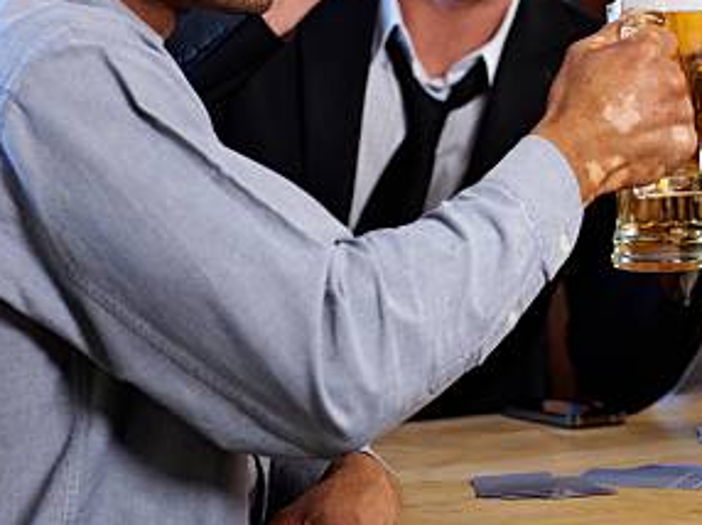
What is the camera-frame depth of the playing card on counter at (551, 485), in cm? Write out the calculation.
Edges: (472, 492), (614, 489)
Actual size across the view ≈ 11.3 cm
Apparent size = √((614 − 472)² + (492 − 489)²) = 142 px
Focal length ≈ 2510 px
Distance from the camera = focal length × actual size ÷ apparent size = 2510 × 11.3 ÷ 142 = 199.7 cm
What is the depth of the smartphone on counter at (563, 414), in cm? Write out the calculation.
Edges: (503, 414), (621, 414)
Actual size across the view ≈ 10.9 cm
Apparent size = 621 − 503 = 118 px
Distance from the camera = focal length × actual size ÷ apparent size = 2510 × 10.9 ÷ 118 = 231.9 cm
